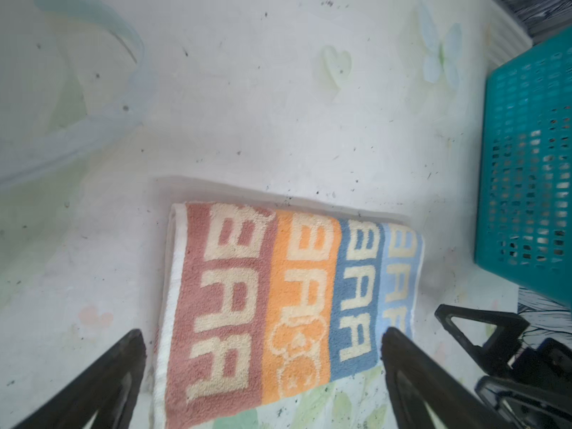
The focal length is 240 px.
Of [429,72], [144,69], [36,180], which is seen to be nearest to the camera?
[36,180]

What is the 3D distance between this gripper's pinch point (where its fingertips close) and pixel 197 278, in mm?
69

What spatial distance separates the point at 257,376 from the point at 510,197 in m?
0.396

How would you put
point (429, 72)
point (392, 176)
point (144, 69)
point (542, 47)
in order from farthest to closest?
point (542, 47), point (429, 72), point (392, 176), point (144, 69)

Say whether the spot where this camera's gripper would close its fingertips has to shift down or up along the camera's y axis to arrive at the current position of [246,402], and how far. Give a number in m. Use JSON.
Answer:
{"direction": "down", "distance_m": 0.071}

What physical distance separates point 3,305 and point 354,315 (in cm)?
23.5

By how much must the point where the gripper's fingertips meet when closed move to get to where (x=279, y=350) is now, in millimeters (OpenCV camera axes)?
(4, 47, 88)

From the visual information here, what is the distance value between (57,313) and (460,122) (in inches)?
18.14

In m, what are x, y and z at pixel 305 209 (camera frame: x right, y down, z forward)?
(0.015, -0.005, 0.210)

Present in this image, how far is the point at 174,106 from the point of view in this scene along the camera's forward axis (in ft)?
0.472

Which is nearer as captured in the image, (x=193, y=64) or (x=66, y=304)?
(x=66, y=304)

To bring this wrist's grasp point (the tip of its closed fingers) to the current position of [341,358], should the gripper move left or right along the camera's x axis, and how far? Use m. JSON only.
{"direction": "right", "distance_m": 0.056}

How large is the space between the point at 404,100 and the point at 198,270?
274 millimetres

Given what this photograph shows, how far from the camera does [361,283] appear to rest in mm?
229

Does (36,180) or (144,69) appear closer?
(36,180)

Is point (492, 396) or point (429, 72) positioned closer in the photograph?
point (492, 396)

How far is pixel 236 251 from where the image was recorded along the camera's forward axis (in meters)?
0.158

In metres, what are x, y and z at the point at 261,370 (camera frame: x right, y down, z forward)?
(-0.018, 0.104, 0.174)

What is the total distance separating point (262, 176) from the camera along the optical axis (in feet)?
0.601

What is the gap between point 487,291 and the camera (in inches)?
17.36

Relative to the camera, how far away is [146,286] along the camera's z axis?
144 millimetres

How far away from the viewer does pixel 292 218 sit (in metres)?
0.180

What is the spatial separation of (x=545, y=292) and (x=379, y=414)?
246 millimetres

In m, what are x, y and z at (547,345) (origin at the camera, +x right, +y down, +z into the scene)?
(0.251, 0.117, 0.261)

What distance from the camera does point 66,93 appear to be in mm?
113

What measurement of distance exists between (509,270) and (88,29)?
50.2cm

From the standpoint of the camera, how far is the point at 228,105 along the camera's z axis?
16.3 cm
